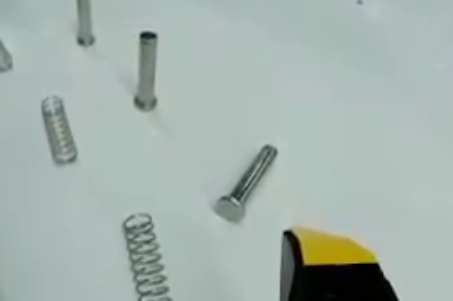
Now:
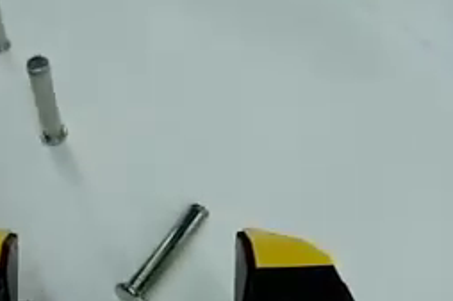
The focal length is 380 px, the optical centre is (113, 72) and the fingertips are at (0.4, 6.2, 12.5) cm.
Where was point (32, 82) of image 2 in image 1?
[141, 51]
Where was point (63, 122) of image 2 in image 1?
[153, 92]
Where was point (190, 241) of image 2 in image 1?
[267, 172]
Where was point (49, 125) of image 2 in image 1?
[145, 92]
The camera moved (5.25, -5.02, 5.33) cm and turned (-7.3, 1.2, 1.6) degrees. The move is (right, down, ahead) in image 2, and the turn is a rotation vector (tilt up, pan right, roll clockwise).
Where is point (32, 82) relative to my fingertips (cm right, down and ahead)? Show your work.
Same point in image 1: (141, 51)
Lens distortion: small
Corrected for the turn = (141, 51) rotated by (7.3, -1.2, -1.6) degrees = (132, 1)
Disparity in x = 132 − 32 = 100 px
Pixels from centre = 132 − 113 = 19 px
Depth = (focal length × move right − pixels from centre × move ahead) / disparity = (380 × 5.25 − 19 × 5.33) / 100 = (1995 − 101.27) / 100 = 1893.73 / 100 = 18.9 cm
Right of the camera = (x − centre x) × depth / focal length = (32 − 113) × 18.9 / 380 = -4.0 cm
Down from the camera = (y − centre y) × depth / focal length = (82 − 72) × 18.9 / 380 = 0.5 cm
From the fingertips = (right, down, depth) − fingertips = (-4.0, 0.5, 18.9) − (0.4, 6.2, 12.5) = (-4.4, -5.7, 6.4) cm
Would closing now pinch that exact spot? no
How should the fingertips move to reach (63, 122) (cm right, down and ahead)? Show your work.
Same point in image 1: (153, 92)
Lens distortion: small
Corrected for the turn = (153, 92) rotated by (7.3, -1.2, -1.6) degrees = (145, 43)
Disparity in x = 145 − 63 = 82 px
Pixels from centre = 145 − 113 = 32 px
Depth = (focal length × move right − pixels from centre × move ahead) / disparity = (380 × 5.25 − 32 × 5.33) / 82 = (1995 − 170.56) / 82 = 1824.44 / 82 = 22.2 cm
Right of the camera = (x − centre x) × depth / focal length = (63 − 113) × 22.2 / 380 = -2.9 cm
Down from the camera = (y − centre y) × depth / focal length = (122 − 72) × 22.2 / 380 = 2.9 cm
From the fingertips = (right, down, depth) − fingertips = (-2.9, 2.9, 22.2) − (0.4, 6.2, 12.5) = (-3.3, -3.3, 9.7) cm
Would closing now pinch that exact spot? no
